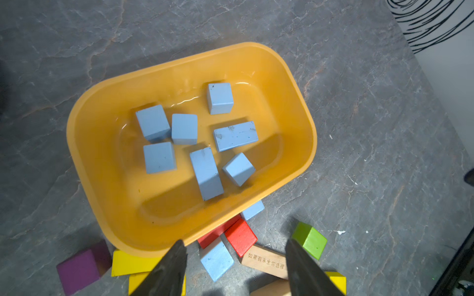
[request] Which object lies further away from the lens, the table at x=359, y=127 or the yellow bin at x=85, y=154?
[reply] the table
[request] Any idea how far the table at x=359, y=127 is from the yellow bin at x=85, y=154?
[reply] 0.413 m
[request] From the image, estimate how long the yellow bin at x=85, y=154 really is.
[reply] 0.246 m
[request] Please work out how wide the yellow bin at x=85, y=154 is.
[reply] 0.165 m
